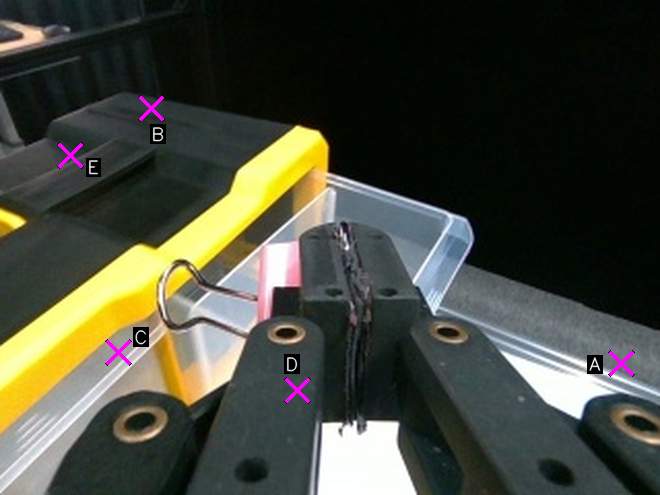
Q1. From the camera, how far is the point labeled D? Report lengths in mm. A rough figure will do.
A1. 62 millimeters

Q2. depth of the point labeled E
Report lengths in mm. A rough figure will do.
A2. 232 millimeters

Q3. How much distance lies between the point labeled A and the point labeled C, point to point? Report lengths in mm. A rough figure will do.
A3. 1450 millimeters

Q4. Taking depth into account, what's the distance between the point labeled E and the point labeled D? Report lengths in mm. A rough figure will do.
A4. 229 millimeters

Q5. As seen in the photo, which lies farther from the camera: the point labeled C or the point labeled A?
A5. the point labeled A

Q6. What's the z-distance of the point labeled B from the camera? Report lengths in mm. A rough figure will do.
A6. 272 millimeters

